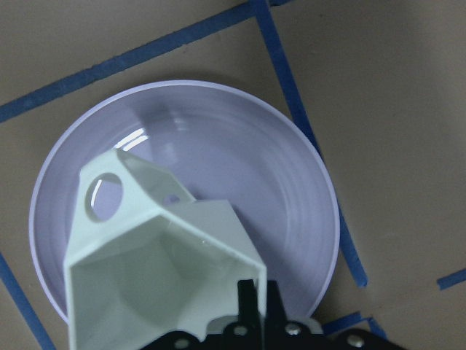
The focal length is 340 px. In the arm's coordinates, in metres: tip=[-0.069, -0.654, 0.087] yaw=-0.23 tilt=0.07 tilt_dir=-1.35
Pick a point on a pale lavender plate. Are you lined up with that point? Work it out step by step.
Pale lavender plate: pixel (240, 161)
Where the gripper would land: (248, 237)
Offset right in the picture: about -0.005 m
Offset up in the picture: about 0.054 m
Picture right, in the arm's axes = (cos(yaw), sin(yaw)) = (cos(-0.23), sin(-0.23)) = (0.974, -0.228)
Picture up, in the arm's axes = (-sin(yaw), cos(yaw)) = (0.228, 0.974)
Move = offset right * picture right + offset up * picture up = -0.005 * (0.974, -0.228) + 0.054 * (0.228, 0.974) = (0.007, 0.054) m
Target = tip + move = (-0.069, -0.654) + (0.007, 0.054) = (-0.062, -0.600) m
Distance to move = sqrt(0.007^2 + 0.054^2) = 0.054 m
Lined up (within 0.02 m)? 0.054 >= 0.02, so no
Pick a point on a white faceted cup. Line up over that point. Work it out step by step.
White faceted cup: pixel (161, 270)
Where the gripper would land: (248, 237)
Offset right in the picture: about -0.058 m
Offset up in the picture: about -0.012 m
Picture right, in the arm's axes = (cos(yaw), sin(yaw)) = (cos(-0.23), sin(-0.23)) = (0.974, -0.228)
Picture up, in the arm's axes = (-sin(yaw), cos(yaw)) = (0.228, 0.974)
Move = offset right * picture right + offset up * picture up = -0.058 * (0.974, -0.228) + (-0.012) * (0.228, 0.974) = (-0.059, 0.002) m
Target = tip + move = (-0.069, -0.654) + (-0.059, 0.002) = (-0.128, -0.652) m
Distance to move = sqrt((-0.059)^2 + 0.002^2) = 0.059 m
Lined up before moving (within 0.02 m)? 0.059 >= 0.02, so no
